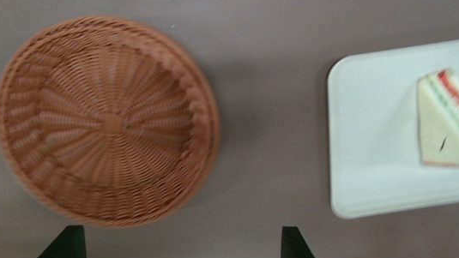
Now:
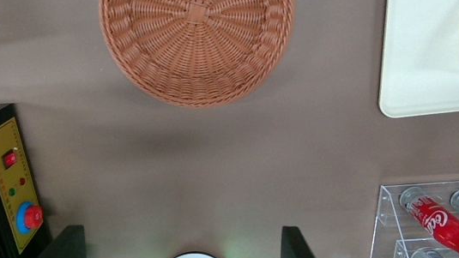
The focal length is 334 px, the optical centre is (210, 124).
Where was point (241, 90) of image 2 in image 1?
[169, 207]
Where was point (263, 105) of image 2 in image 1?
[203, 211]
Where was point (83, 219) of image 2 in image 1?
out of view
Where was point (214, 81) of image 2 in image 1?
[141, 192]
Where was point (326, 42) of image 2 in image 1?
[266, 143]
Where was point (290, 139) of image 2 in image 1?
[237, 244]
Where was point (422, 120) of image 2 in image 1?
[382, 216]
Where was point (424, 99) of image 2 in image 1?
[381, 194]
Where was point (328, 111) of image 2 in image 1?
[276, 212]
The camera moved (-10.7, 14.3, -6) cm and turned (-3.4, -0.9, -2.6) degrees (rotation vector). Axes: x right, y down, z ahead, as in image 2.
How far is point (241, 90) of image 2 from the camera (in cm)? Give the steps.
Match in image 1: (169, 207)
Lens distortion: small
With the camera's turn undone = (169, 207) rotated by (3.4, 0.9, 2.6) degrees = (172, 184)
Shift in y = 184 − 90 = 94 px
Pixels from centre = 184 − 124 = 60 px
Depth = (focal length × move down − pixels from centre × move ahead) ÷ shift = (334 × 14.3 − 60 × (-6)) ÷ 94 = (4776.2 − (-360)) ÷ 94 = 5136.2 ÷ 94 = 54.6 cm
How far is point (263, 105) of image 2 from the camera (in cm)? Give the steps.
Match in image 1: (203, 211)
Lens distortion: small
With the camera's turn undone = (203, 211) rotated by (3.4, 0.9, 2.6) degrees = (205, 190)
Shift in y = 190 − 105 = 85 px
Pixels from centre = 190 − 124 = 66 px
Depth = (focal length × move down − pixels from centre × move ahead) ÷ shift = (334 × 14.3 − 66 × (-6)) ÷ 85 = (4776.2 − (-396)) ÷ 85 = 5172.2 ÷ 85 = 60.8 cm
